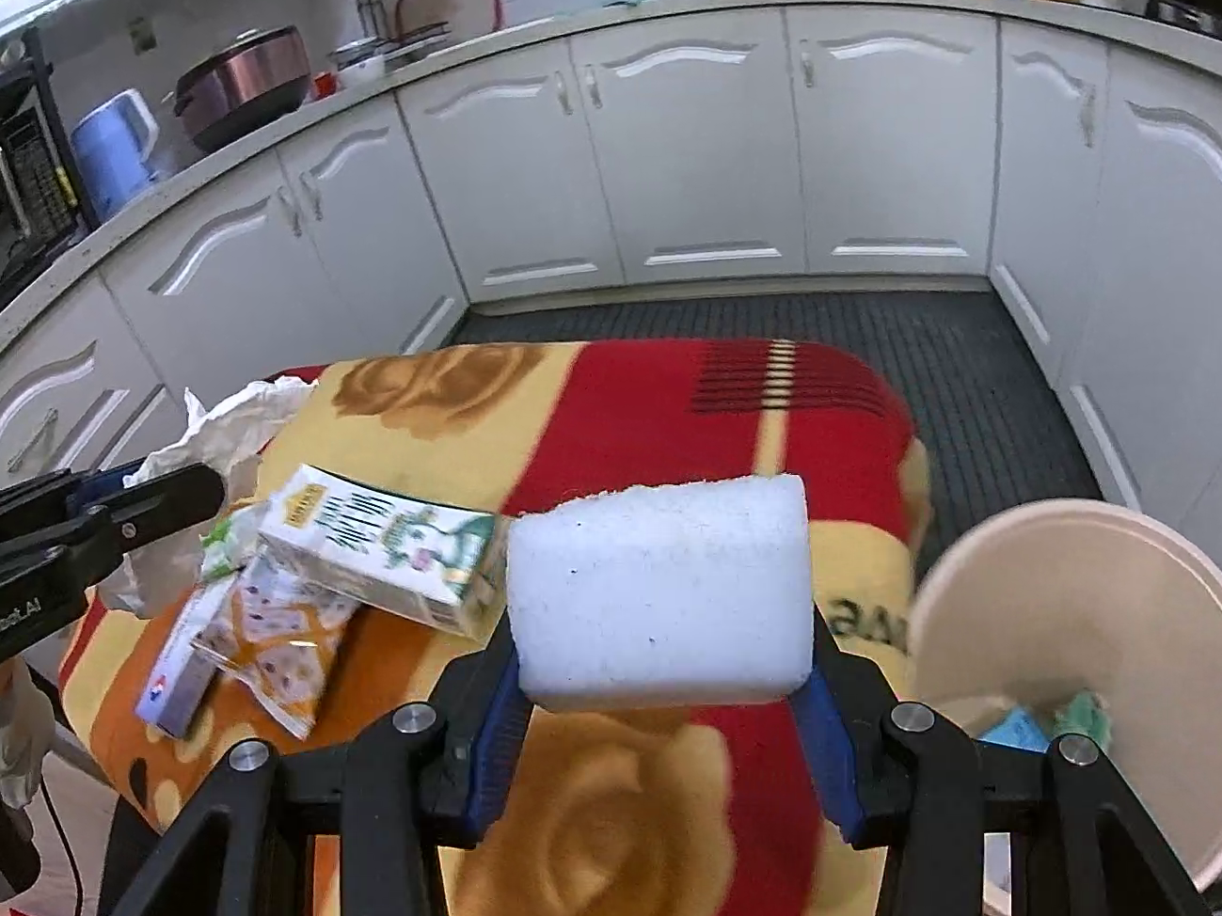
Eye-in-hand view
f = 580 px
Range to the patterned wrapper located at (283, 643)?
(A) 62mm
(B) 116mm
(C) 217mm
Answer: C
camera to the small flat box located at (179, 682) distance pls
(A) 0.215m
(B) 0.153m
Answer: A
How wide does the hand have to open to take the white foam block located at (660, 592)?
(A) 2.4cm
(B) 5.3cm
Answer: B
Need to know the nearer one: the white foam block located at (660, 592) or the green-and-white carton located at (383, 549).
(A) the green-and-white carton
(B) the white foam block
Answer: B
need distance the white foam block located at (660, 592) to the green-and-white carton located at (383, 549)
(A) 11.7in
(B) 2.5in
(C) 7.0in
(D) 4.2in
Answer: C
